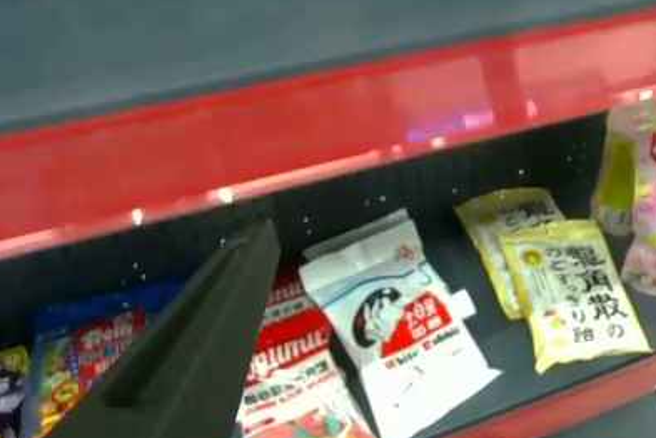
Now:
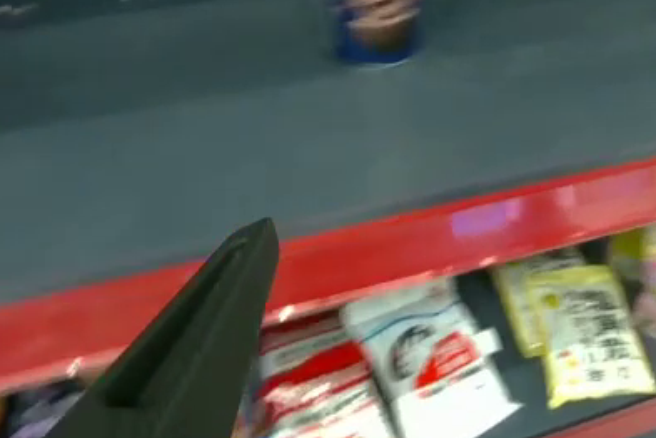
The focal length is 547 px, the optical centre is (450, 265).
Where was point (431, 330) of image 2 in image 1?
[400, 292]
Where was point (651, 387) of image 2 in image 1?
[644, 345]
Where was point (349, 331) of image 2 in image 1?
[309, 296]
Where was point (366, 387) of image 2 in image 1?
[324, 358]
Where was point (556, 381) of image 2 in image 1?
[542, 343]
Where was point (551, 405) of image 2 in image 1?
[538, 368]
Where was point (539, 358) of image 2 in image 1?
[523, 319]
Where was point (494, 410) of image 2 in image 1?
[472, 378]
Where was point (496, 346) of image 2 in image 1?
[471, 310]
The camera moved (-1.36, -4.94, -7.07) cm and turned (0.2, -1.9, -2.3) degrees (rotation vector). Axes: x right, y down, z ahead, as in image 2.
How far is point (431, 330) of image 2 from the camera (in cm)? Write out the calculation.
Match in image 1: (400, 292)
Lens distortion: small
Without the rotation = (400, 292) rotated by (-0.2, 1.9, 2.3) degrees = (417, 292)
Disparity in y = 292 - 330 = -38 px
Pixels from centre = 292 - 265 = 27 px
Depth = (focal length · move down - pixels from centre · move ahead) / disparity = (547 · (-4.94) - 27 · (-7.07)) / (-38) = (-2702.18 - (-190.89)) / (-38) = -2511.29 / (-38) = 66.1 cm
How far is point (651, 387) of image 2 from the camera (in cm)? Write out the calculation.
Match in image 1: (644, 345)
Lens distortion: small
Without the rotation = (644, 345) rotated by (-0.2, 1.9, 2.3) degrees = (661, 356)
Disparity in y = 356 - 387 = -31 px
Pixels from centre = 356 - 265 = 91 px
Depth = (focal length · move down - pixels from centre · move ahead) / disparity = (547 · (-4.94) - 91 · (-7.07)) / (-31) = (-2702.18 - (-643.37)) / (-31) = -2058.81 / (-31) = 66.4 cm
